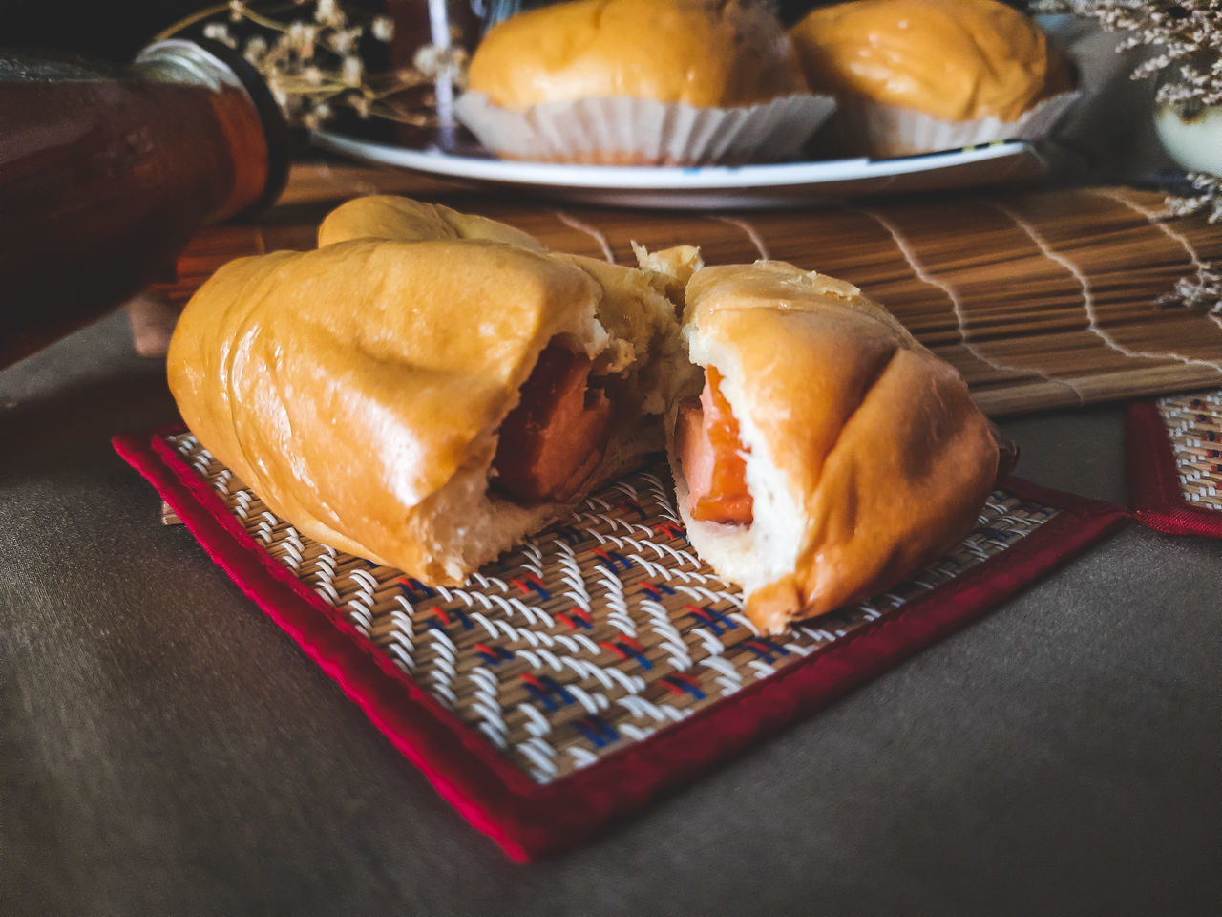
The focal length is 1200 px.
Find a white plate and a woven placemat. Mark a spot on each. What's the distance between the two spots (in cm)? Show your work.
White plate: at (715, 180), depth ≈ 27.0 cm
Woven placemat: at (584, 636), depth ≈ 17.6 cm
Gap across the image ≈ 9.2 cm
Depth gap = 27.0 − 17.6 = 9.4 cm
Total distance = √(gap across the image² + depth gap²) = √(9.2² + 9.4²) = 13.2 cm
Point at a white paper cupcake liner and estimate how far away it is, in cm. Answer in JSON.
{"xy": [642, 129], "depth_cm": 28.9}
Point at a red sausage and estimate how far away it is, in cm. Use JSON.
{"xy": [553, 431], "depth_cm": 19.5}
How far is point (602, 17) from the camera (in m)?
0.290
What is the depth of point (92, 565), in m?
0.205
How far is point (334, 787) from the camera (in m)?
0.158
